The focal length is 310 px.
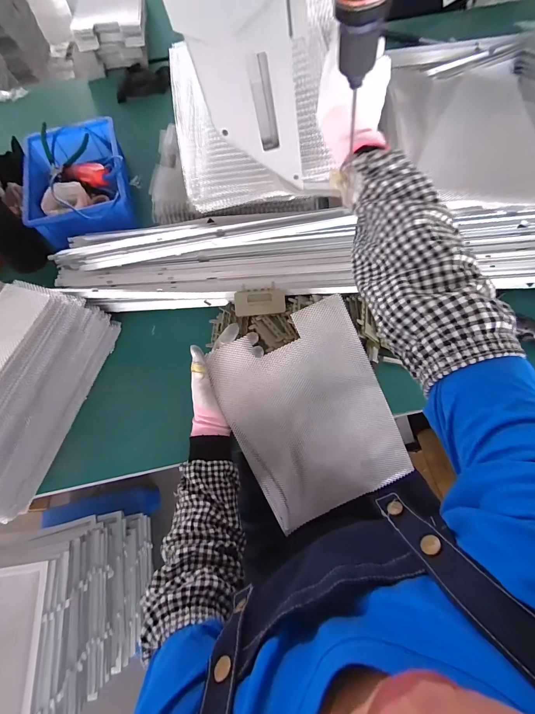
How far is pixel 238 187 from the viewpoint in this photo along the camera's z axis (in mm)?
484

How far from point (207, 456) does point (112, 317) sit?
0.318 meters

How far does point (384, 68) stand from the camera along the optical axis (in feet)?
1.268

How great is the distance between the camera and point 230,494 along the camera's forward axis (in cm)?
44.7

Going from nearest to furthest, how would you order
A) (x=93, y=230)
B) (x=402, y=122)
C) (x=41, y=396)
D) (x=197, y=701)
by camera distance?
(x=197, y=701) → (x=41, y=396) → (x=402, y=122) → (x=93, y=230)

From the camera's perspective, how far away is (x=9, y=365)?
1.308 ft

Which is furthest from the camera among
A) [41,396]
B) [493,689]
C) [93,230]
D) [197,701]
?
[93,230]

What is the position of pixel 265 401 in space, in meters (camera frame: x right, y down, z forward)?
(-0.003, 0.072, 0.494)

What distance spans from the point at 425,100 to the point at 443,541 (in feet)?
2.249

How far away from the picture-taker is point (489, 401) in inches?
9.13

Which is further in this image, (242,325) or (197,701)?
(242,325)

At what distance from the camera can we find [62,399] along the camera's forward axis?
1.612ft

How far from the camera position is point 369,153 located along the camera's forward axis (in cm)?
34.6

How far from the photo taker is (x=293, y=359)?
49.9 centimetres

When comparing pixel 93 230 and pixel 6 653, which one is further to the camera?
pixel 93 230

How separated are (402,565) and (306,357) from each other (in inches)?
12.03

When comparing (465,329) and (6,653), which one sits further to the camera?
(6,653)

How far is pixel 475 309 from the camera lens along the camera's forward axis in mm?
258

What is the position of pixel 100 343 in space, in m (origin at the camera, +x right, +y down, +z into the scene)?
(-0.295, -0.024, 0.547)

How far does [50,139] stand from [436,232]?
861 millimetres

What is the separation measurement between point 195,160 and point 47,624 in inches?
28.57

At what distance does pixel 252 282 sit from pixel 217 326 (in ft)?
0.351

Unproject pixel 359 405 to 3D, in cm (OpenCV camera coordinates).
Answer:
(15.1, 8.0, 51.0)
